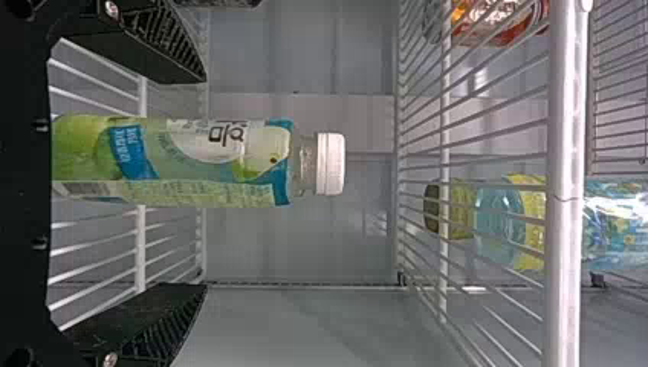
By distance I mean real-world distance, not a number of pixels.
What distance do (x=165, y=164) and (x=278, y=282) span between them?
0.314 m

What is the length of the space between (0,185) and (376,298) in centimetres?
39.8

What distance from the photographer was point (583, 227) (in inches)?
7.71

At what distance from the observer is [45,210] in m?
0.080

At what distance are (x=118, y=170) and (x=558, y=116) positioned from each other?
0.237 m

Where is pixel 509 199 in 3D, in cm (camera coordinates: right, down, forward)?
(11.4, 1.1, 20.8)

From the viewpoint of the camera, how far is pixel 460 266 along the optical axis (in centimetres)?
27.1

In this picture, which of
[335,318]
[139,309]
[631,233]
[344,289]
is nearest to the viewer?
[139,309]

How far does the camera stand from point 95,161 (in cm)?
19.6

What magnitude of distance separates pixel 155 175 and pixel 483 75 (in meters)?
0.485

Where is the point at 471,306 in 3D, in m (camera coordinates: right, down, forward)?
(0.171, 0.150, 0.397)

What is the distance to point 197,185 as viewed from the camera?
204 mm

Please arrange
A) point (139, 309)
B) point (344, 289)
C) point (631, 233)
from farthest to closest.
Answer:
point (344, 289)
point (631, 233)
point (139, 309)

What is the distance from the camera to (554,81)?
0.495 ft

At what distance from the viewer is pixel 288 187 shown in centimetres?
20.4

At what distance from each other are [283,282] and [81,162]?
1.073 feet

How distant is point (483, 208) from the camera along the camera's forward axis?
0.224 m

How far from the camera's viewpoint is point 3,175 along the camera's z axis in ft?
0.226

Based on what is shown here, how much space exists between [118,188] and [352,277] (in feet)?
1.148

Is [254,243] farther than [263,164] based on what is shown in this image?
Yes

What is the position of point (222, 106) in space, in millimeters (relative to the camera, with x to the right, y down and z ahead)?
(-153, -109, 475)

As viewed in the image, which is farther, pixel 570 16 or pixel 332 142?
pixel 332 142

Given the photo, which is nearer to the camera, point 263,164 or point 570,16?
point 570,16
